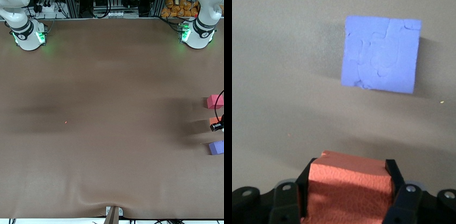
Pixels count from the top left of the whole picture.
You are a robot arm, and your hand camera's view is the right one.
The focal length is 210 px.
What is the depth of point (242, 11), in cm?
24.1
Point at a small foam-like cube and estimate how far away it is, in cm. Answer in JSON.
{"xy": [347, 188], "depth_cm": 12.8}
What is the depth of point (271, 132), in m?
0.257
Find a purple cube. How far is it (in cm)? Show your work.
Location: (380, 53)
Edge pixels: (344, 48), (417, 57)
Size in the image = sqrt((417 - 344)^2 + (57 - 48)^2) = 74 px
True size ≈ 6.1 cm
Depth = focal length * true size / size in the image = 210 * 6.1 / 74 = 17.3 cm
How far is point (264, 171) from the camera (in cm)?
26.6
